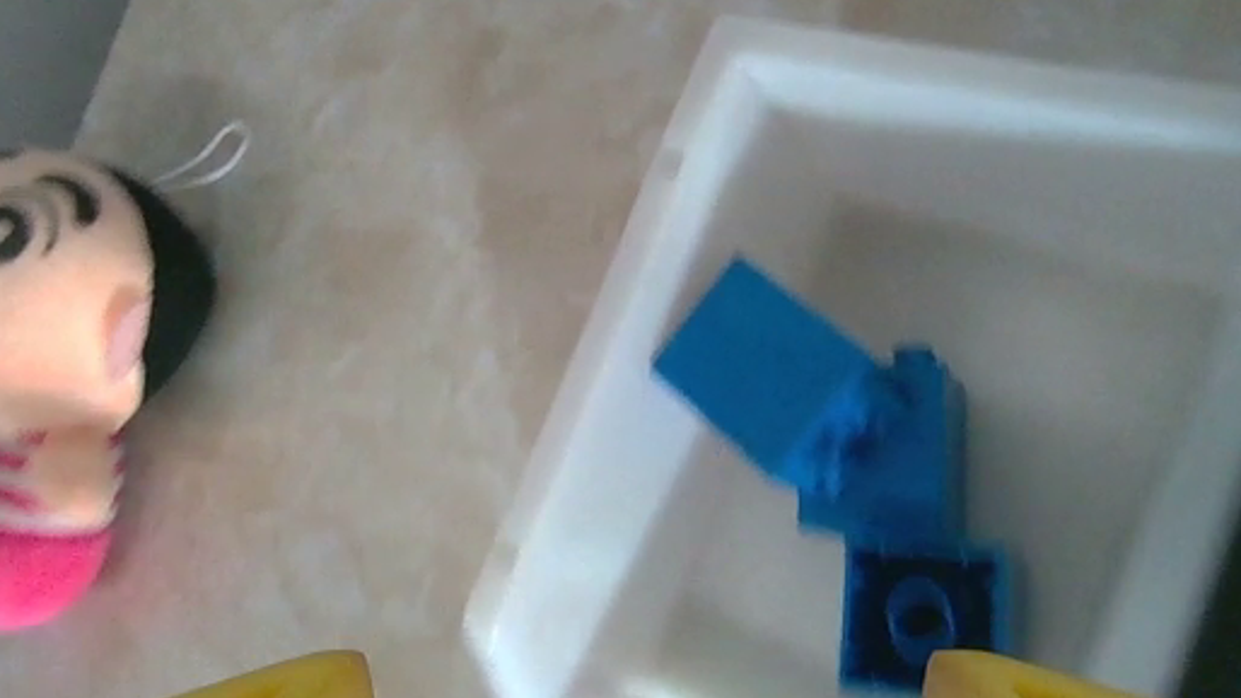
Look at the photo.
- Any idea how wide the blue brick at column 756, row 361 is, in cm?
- 4.3 cm
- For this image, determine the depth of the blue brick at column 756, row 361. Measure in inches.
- 7.7 in
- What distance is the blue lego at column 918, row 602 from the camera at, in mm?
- 193 mm
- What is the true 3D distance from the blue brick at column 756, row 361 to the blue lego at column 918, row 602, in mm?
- 59 mm
